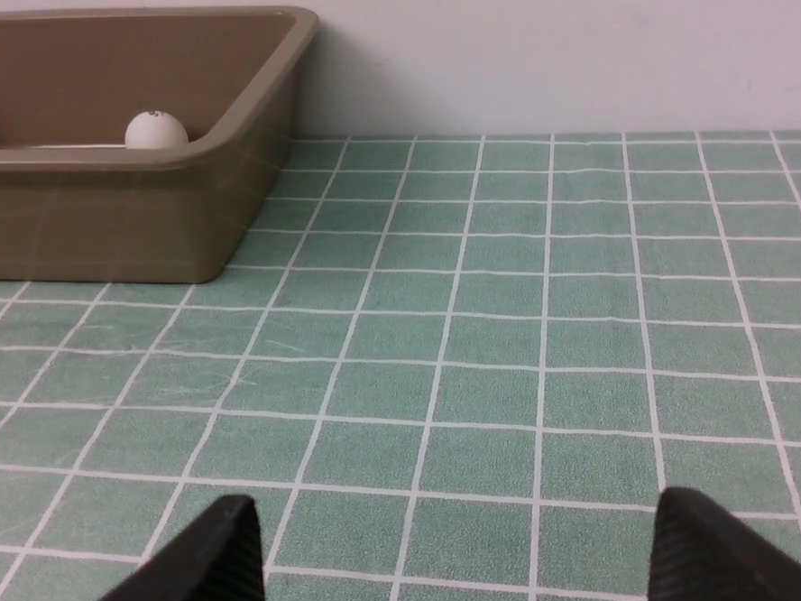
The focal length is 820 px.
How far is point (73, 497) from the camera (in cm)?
33.4
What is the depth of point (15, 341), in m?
0.422
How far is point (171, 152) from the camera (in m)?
0.378
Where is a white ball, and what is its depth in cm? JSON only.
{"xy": [155, 132], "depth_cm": 53.9}
